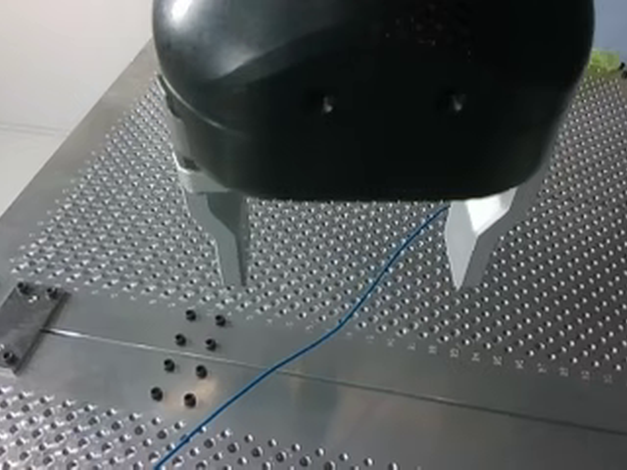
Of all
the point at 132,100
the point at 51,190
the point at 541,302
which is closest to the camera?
the point at 541,302

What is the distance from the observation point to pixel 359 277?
2.064 feet

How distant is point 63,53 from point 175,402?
59.54 inches

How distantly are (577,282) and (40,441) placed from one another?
539mm

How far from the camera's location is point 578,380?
546 millimetres

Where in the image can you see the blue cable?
[314, 343]

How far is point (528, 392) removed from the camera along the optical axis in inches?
21.01

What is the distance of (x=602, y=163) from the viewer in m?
0.799

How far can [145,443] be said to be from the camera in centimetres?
48.3

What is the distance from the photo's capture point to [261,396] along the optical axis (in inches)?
20.36

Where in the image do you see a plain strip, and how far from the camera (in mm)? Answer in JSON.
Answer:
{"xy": [430, 376], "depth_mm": 541}

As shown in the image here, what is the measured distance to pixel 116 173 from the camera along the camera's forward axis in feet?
2.431

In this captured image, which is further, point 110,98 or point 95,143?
point 110,98

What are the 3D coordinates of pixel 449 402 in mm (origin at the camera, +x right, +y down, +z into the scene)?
(120, 148, 524)

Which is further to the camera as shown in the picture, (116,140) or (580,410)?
(116,140)

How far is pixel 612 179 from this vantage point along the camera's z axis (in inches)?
30.53

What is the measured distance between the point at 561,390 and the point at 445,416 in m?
0.113

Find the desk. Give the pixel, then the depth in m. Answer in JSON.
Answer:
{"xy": [569, 243], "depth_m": 0.681}

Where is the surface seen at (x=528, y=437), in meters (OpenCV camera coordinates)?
(0.181, 0.171, 0.501)

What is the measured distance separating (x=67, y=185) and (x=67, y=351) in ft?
0.830
